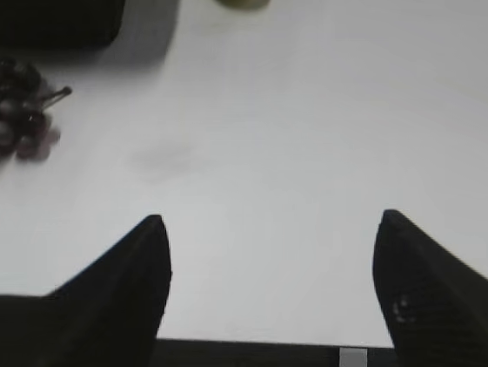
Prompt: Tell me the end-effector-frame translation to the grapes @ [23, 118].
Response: Left: 19.3 centimeters, down: 3.8 centimeters, forward: 22.7 centimeters.

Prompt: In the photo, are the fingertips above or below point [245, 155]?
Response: Below.

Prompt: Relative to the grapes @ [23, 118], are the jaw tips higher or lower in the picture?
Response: Lower.

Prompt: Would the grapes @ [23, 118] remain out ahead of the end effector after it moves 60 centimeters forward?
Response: No.

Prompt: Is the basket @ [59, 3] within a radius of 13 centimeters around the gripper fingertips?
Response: No.

